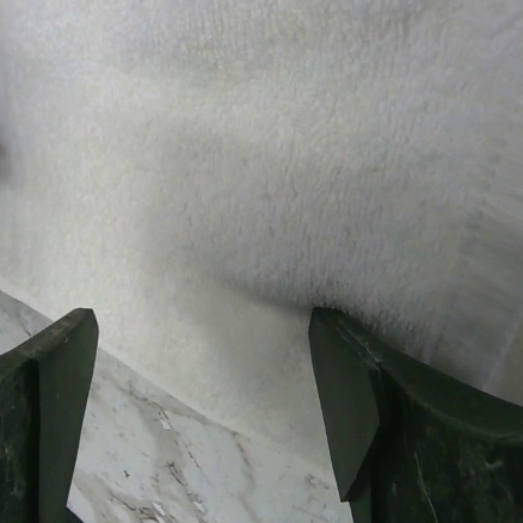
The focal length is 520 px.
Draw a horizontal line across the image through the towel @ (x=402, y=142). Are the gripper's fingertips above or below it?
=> In the image, the gripper's fingertips are below the towel @ (x=402, y=142).
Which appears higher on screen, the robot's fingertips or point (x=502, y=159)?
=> Point (x=502, y=159) is higher in the image.
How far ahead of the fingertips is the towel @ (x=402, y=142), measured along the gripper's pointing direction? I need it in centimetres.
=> The towel @ (x=402, y=142): 1 cm.
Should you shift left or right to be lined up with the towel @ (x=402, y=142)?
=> I'm going with right.
